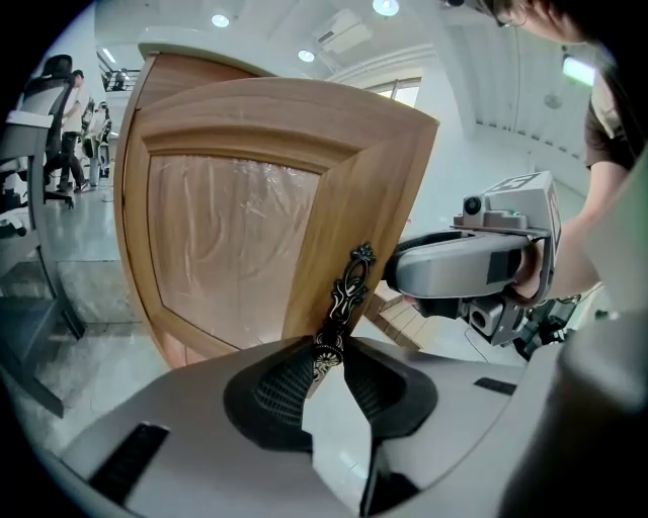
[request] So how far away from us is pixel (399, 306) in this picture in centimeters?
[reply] 109.1 cm.
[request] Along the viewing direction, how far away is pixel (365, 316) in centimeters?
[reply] 100.8 cm.
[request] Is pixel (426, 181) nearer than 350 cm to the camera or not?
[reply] Yes.
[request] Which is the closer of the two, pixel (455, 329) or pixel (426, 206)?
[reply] Pixel (455, 329).
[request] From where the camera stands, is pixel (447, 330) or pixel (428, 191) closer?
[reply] Pixel (447, 330).
